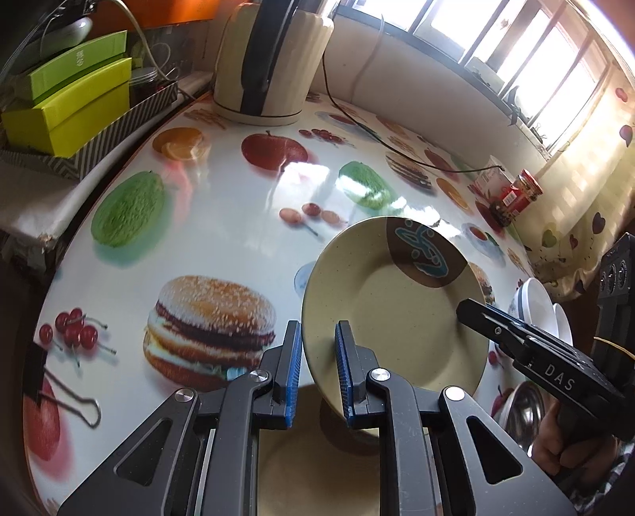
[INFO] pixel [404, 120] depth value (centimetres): 48.0
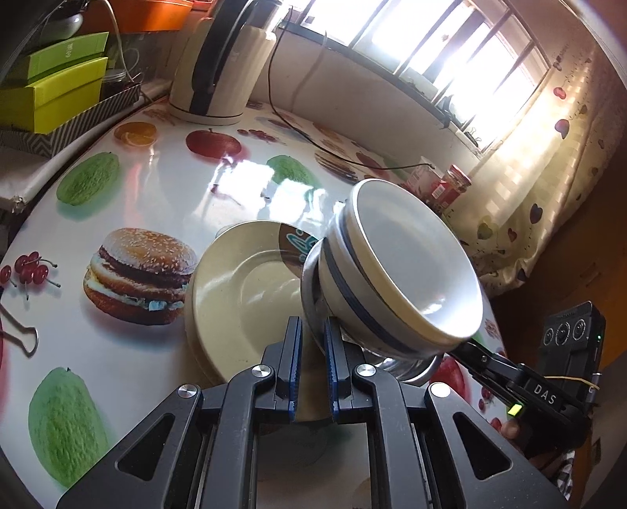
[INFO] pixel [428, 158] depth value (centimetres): 62.9
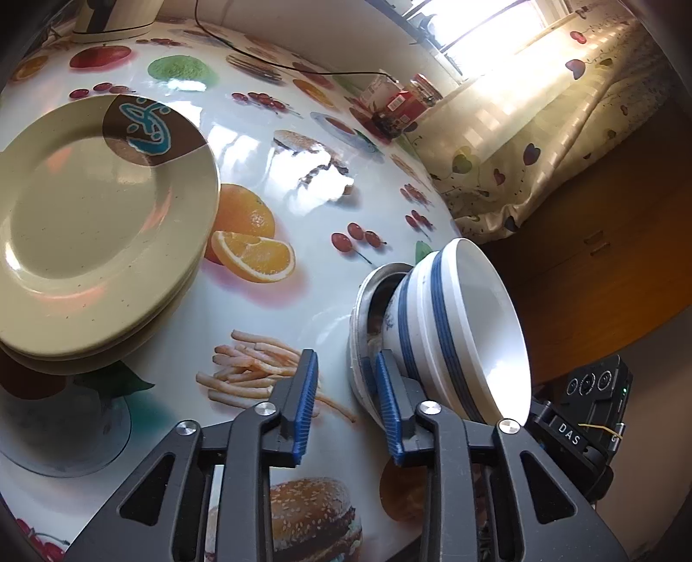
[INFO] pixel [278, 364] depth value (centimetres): 13.5
